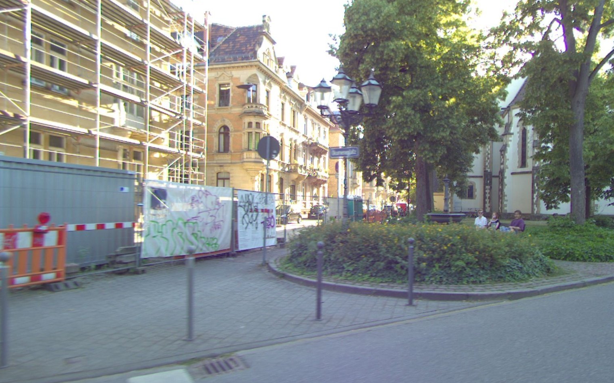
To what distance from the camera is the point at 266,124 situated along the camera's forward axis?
38277mm

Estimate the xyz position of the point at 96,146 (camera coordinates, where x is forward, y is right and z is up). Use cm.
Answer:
(1957, -997, 205)

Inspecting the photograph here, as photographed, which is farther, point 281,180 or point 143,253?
point 281,180

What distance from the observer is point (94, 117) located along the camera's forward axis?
1800 cm

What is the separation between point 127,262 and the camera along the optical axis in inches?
337

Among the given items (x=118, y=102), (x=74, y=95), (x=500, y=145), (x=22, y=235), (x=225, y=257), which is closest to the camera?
(x=22, y=235)

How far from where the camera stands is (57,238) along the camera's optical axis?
7.09 meters

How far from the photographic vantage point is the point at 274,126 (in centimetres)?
4059

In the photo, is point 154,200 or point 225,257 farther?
point 225,257

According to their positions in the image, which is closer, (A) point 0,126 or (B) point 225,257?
(B) point 225,257

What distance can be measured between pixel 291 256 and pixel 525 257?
5.35 m

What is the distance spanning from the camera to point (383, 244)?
26.1 ft

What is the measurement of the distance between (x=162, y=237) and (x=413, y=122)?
30.9 feet

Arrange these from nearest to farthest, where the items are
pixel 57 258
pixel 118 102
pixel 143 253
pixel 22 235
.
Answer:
pixel 22 235 < pixel 57 258 < pixel 143 253 < pixel 118 102

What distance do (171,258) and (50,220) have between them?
273 cm

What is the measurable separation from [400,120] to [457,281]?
843cm

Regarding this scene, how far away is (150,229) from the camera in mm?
9002

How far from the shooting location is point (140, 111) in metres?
23.6

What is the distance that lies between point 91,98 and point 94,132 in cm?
278

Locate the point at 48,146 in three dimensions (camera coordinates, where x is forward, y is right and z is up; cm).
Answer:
(1797, -1120, 187)

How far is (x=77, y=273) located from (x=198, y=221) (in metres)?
2.91

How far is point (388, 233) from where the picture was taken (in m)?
8.20

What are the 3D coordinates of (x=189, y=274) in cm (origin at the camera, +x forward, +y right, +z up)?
(865, -252, -174)
